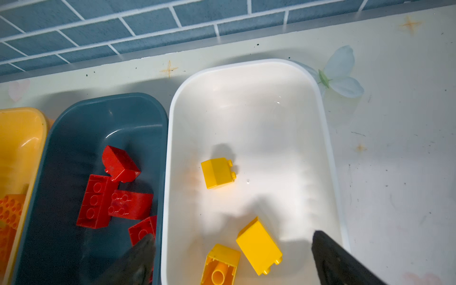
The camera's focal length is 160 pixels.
1. Should the gripper move right or left so that it ends up closer to the white container located at (247, 113)? Answer in JSON.
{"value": "right"}
2. The small yellow lego located at (260, 249) stays where it is. Does the white container located at (247, 113) need to move up or down in the image to get there? Answer in JSON.
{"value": "down"}
3. To line the gripper up with the small yellow lego located at (260, 249) along the image's horizontal axis, should it move left or right? Answer in JSON.
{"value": "right"}
